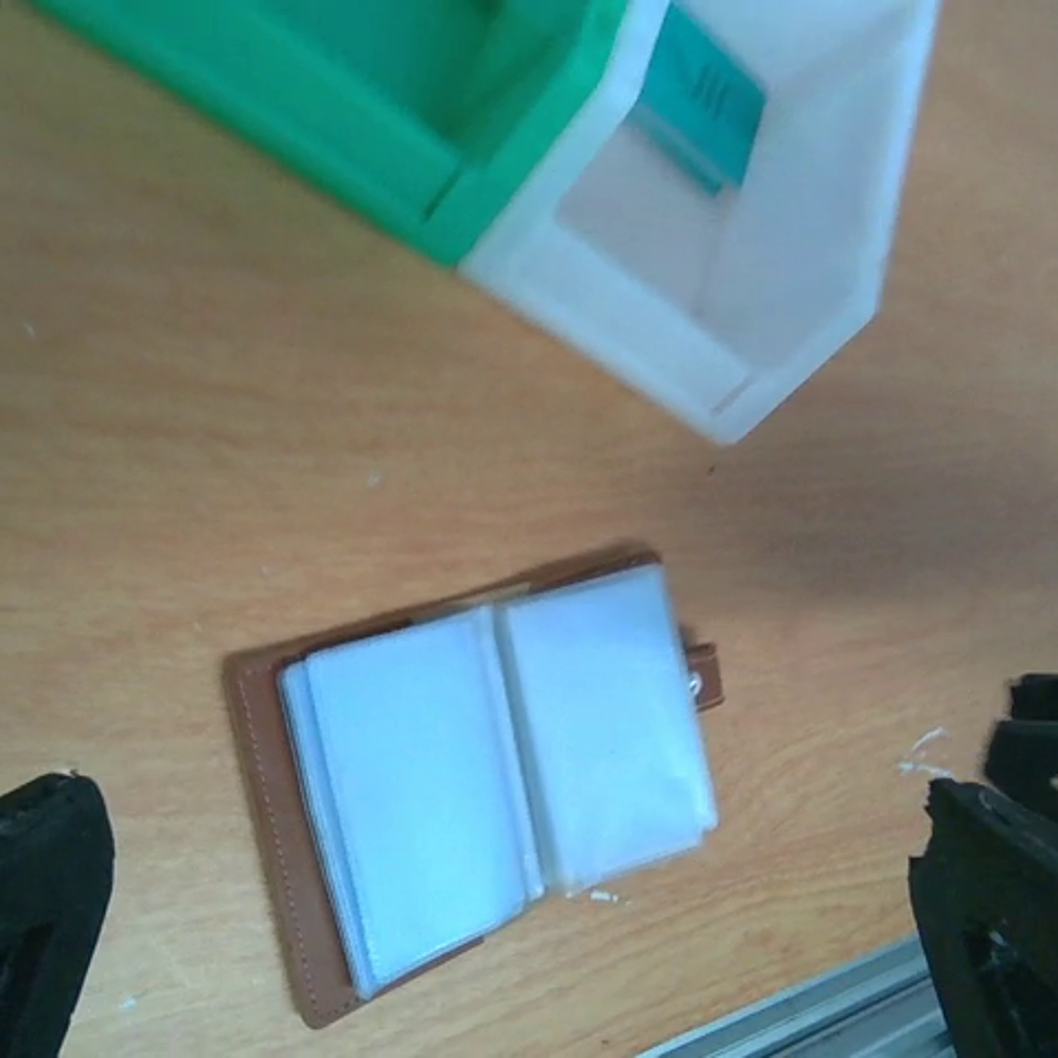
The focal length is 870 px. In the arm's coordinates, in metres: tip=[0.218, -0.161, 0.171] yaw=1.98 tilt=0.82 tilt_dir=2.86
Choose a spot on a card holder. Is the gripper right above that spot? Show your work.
Card holder: pixel (307, 924)
Where the gripper would land: (171, 720)
Offset right in the image ~ 0.038 m
Offset up in the image ~ -0.057 m
Image right, in the arm's axes = (cos(yaw), sin(yaw)) = (cos(1.98), sin(1.98)) = (-0.398, 0.917)
Image up, in the arm's axes = (-sin(yaw), cos(yaw)) = (-0.917, -0.398)
Move = offset right * image right + offset up * image up = 0.038 * (-0.398, 0.917) + (-0.057) * (-0.917, -0.398) = (0.037, 0.058) m
New position = tip + move = (0.218, -0.161) + (0.037, 0.058) = (0.255, -0.103) m
Distance to move = sqrt(0.037**2 + 0.058**2) = 0.069 m
Lined up (within 0.02 m)? 0.069 >= 0.02, so no
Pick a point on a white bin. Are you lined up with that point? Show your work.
White bin: pixel (715, 298)
Where the gripper would land: (171, 720)
Offset right in the image ~ 0.188 m
Offset up in the image ~ 0.155 m
Image right, in the arm's axes = (cos(yaw), sin(yaw)) = (cos(1.98), sin(1.98)) = (-0.398, 0.917)
Image up, in the arm's axes = (-sin(yaw), cos(yaw)) = (-0.917, -0.398)
Move = offset right * image right + offset up * image up = 0.188 * (-0.398, 0.917) + 0.155 * (-0.917, -0.398) = (-0.217, 0.111) m
New position = tip + move = (0.218, -0.161) + (-0.217, 0.111) = (0.001, -0.050) m
Distance to move = sqrt((-0.217)**2 + 0.111**2) = 0.244 m
Lined up (within 0.02 m)? 0.244 >= 0.02, so no
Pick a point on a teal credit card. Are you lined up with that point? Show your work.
Teal credit card: pixel (699, 109)
Where the gripper would land: (171, 720)
Offset right in the image ~ 0.180 m
Offset up in the image ~ 0.231 m
Image right, in the arm's axes = (cos(yaw), sin(yaw)) = (cos(1.98), sin(1.98)) = (-0.398, 0.917)
Image up, in the arm's axes = (-sin(yaw), cos(yaw)) = (-0.917, -0.398)
Move = offset right * image right + offset up * image up = 0.180 * (-0.398, 0.917) + 0.231 * (-0.917, -0.398) = (-0.283, 0.073) m
New position = tip + move = (0.218, -0.161) + (-0.283, 0.073) = (-0.065, -0.088) m
Distance to move = sqrt((-0.283)**2 + 0.073**2) = 0.292 m
Lined up (within 0.02 m)? 0.292 >= 0.02, so no
